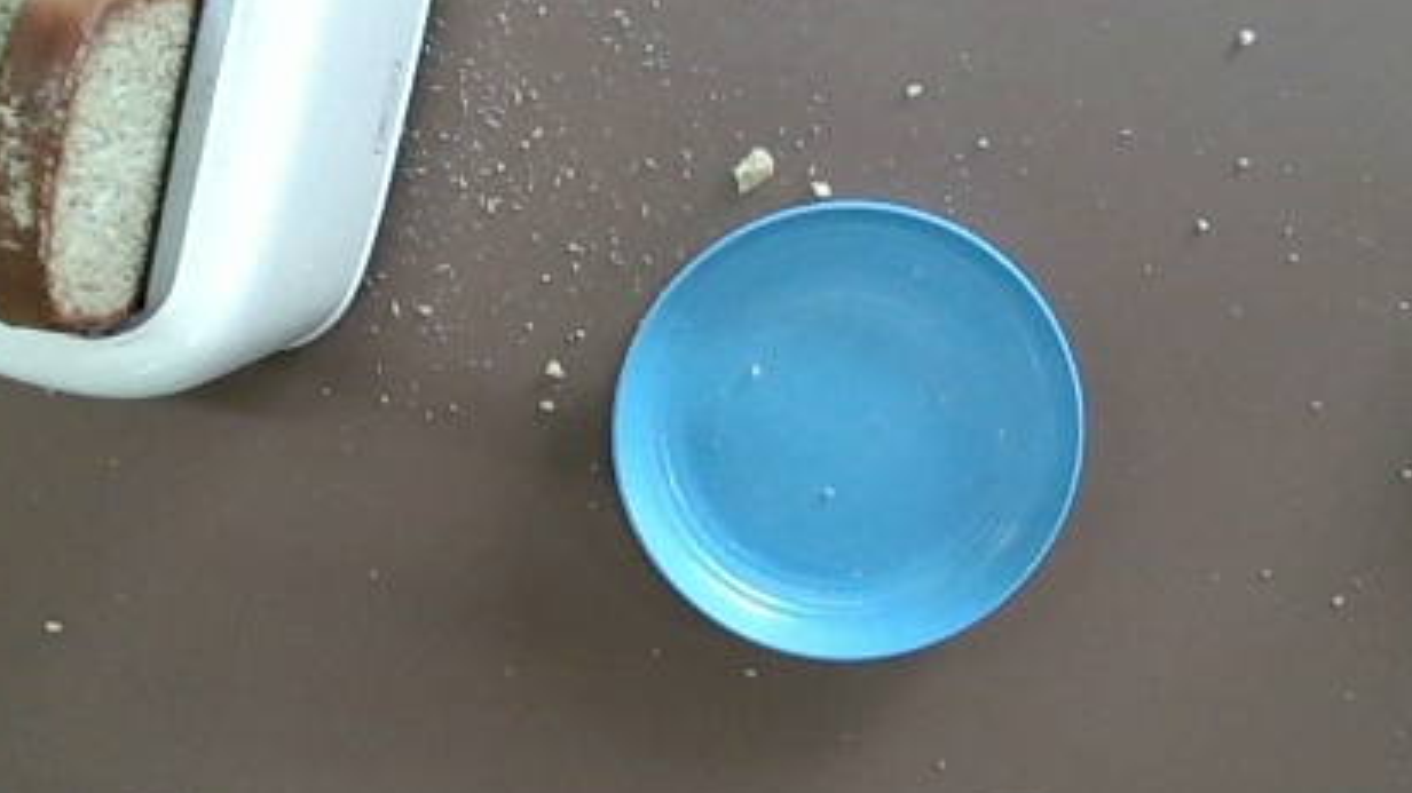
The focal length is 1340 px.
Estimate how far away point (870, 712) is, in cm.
60.2
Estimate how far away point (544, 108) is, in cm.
56.2
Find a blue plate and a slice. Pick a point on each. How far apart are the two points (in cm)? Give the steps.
Blue plate: at (850, 389), depth ≈ 57.2 cm
Slice: at (77, 139), depth ≈ 34.8 cm
Offset in the image plane ≈ 24.3 cm
Depth offset = 57.2 - 34.8 = 22.4 cm
Total distance = √(offset in the image plane² + depth offset²) = √(24.3² + 22.4²) = 33.0 cm
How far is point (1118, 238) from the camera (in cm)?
56.5
